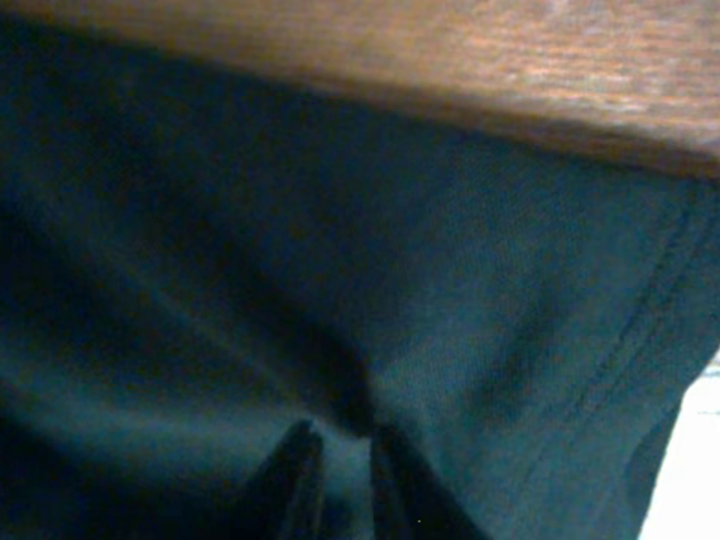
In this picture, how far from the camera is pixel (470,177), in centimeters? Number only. 10.6
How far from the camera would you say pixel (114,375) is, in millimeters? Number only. 121
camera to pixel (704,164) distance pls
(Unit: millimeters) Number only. 108
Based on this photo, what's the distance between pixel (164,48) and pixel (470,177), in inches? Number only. 2.9
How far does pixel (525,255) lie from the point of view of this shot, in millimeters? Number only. 108
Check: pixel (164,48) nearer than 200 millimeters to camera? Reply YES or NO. YES.
